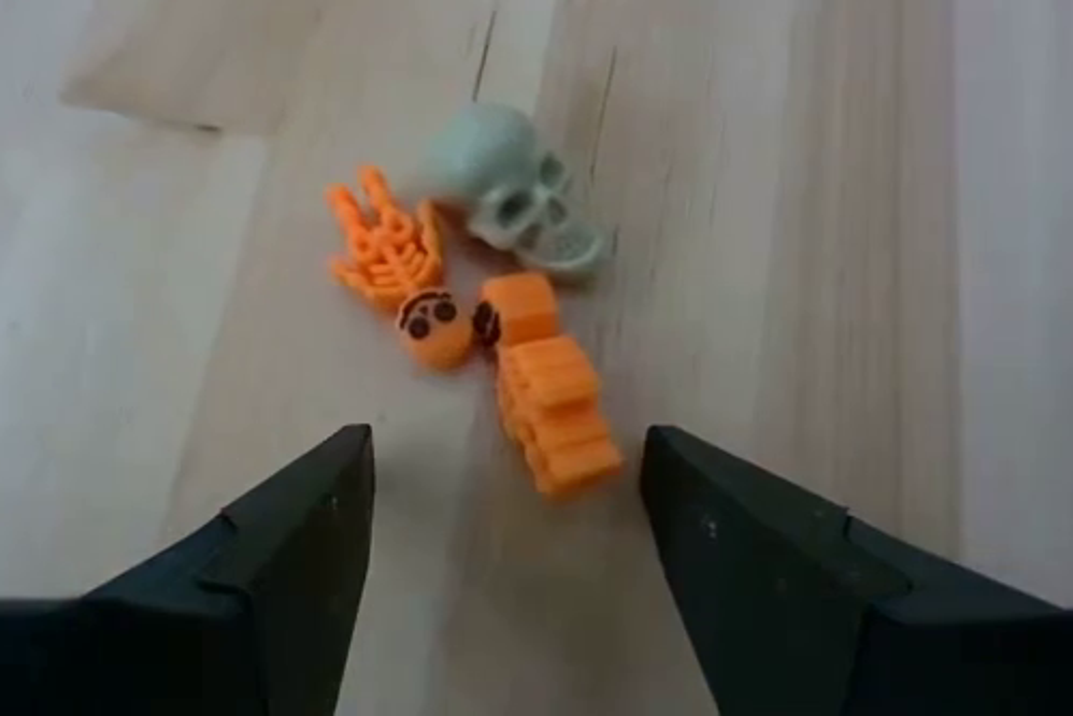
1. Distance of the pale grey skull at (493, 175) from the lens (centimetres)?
10.5 centimetres
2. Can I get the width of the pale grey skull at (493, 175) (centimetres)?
1.7 centimetres
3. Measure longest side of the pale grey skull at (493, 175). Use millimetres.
31 millimetres
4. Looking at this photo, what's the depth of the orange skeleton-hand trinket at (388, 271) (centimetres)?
10.9 centimetres
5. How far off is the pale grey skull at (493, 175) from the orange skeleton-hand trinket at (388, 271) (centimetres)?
2.2 centimetres
